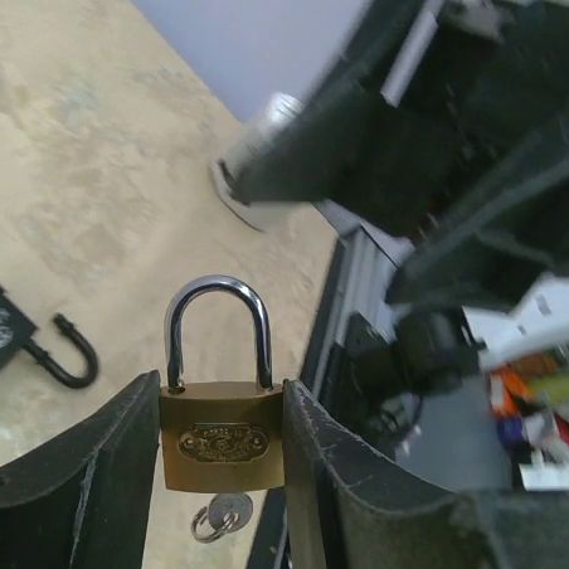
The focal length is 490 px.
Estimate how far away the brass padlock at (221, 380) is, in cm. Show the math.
Actual size ~ 6.4 cm
Endpoints: (221, 276), (221, 491)
Size in the image = 491 - 276 = 215 px
Depth = focal length * actual size / size in the image = 490 * 6.4 / 215 = 14.6 cm
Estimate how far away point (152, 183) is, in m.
0.489
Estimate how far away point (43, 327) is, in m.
0.344
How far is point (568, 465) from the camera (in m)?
0.758
